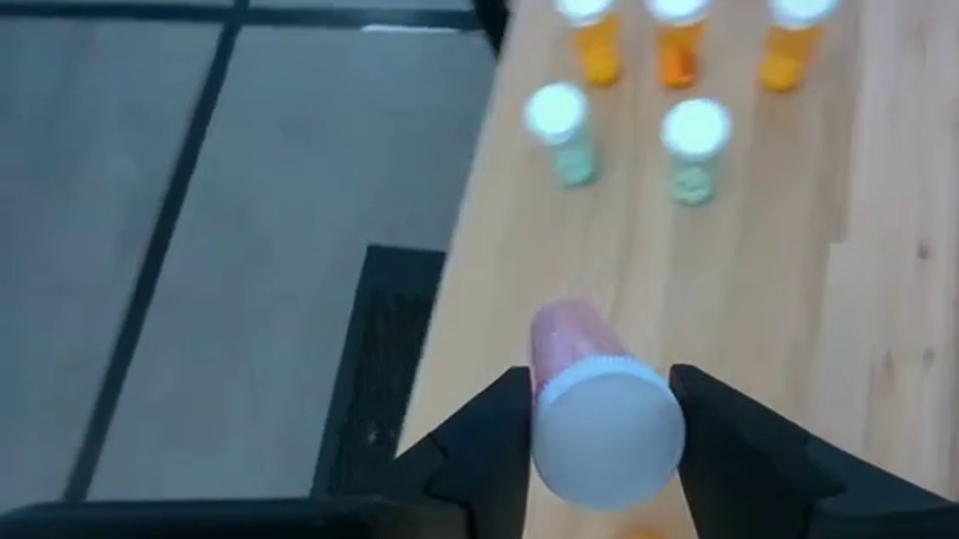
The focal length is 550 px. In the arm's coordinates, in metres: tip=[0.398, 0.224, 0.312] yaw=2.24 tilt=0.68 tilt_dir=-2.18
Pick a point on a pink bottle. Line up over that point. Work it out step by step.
Pink bottle: at (595, 410)
Going straight down, the gripper lands at: (600, 392)
Gap right in the image: about 0.001 m
Gap up in the image: about -0.005 m
Image right, in the arm's axes = (cos(yaw), sin(yaw)) = (cos(2.24), sin(2.24)) = (-0.620, 0.784)
Image up, in the arm's axes = (-sin(yaw), cos(yaw)) = (-0.784, -0.620)
Move = gap right * image right + gap up * image up = 0.001 * (-0.620, 0.784) + (-0.005) * (-0.784, -0.620) = (0.003, 0.004) m
Goal = tip + move = (0.398, 0.224) + (0.003, 0.004) = (0.401, 0.228) m
Distance to move = sqrt(0.003^2 + 0.004^2) = 0.005 m
Already lined up (within 0.02 m)? 0.005 < 0.02, so yes
